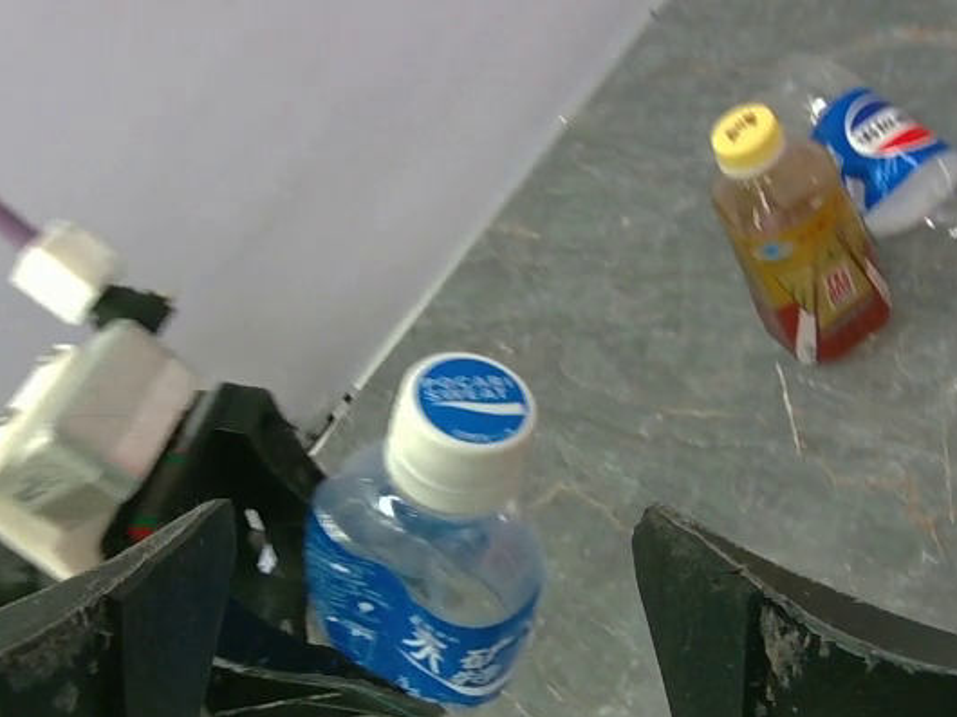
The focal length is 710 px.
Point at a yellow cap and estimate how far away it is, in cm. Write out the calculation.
Pixel: (748, 139)
Opposite edges: (735, 109), (760, 171)
Size in pixels = sqrt((760 - 735)**2 + (171 - 109)**2) = 67 px
Physical size ~ 3.3 cm
Depth = focal length * physical size / size in pixels = 710 * 3.3 / 67 = 35.0 cm
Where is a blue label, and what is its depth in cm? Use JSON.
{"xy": [876, 145], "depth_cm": 42.8}
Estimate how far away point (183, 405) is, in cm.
18.1
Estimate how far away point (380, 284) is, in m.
0.785
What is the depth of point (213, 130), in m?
0.619
